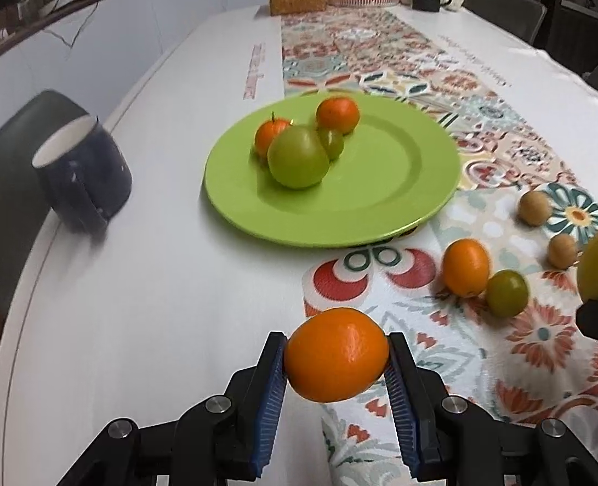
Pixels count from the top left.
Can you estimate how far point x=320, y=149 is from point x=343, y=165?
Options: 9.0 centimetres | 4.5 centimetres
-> 4.5 centimetres
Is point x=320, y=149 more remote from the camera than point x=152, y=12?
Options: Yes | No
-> No
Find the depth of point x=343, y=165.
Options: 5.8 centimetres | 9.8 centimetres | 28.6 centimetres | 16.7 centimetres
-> 28.6 centimetres
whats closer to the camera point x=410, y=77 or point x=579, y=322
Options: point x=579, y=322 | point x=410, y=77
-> point x=579, y=322
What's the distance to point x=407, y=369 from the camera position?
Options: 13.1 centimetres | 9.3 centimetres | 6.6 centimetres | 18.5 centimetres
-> 9.3 centimetres
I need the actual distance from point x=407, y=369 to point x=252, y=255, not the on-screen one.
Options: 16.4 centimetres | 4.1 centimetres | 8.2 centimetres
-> 16.4 centimetres
